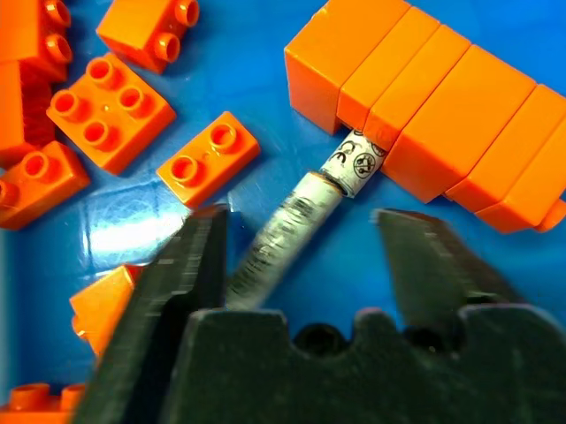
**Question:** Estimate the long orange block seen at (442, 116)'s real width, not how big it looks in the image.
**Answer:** The breadth of the long orange block seen at (442, 116) is about 2.0 centimetres.

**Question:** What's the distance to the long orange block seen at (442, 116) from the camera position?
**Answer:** The distance between the lens and the long orange block seen at (442, 116) is 9.0 centimetres.

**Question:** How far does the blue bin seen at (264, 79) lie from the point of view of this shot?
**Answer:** The range from the camera to the blue bin seen at (264, 79) is 12.9 centimetres.

